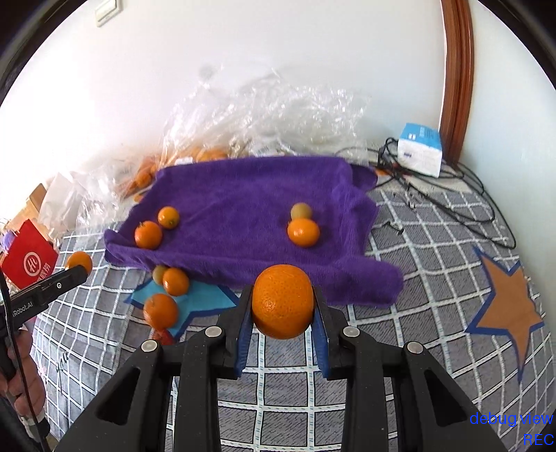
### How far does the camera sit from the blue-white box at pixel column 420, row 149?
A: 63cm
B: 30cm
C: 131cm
B

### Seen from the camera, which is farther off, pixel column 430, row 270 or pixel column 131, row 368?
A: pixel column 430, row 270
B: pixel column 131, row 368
A

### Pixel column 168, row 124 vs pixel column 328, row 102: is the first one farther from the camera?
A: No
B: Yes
B

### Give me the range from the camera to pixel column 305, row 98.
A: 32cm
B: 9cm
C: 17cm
A

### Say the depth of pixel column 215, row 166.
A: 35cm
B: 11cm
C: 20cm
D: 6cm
A

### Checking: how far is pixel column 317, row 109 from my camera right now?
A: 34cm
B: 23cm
A

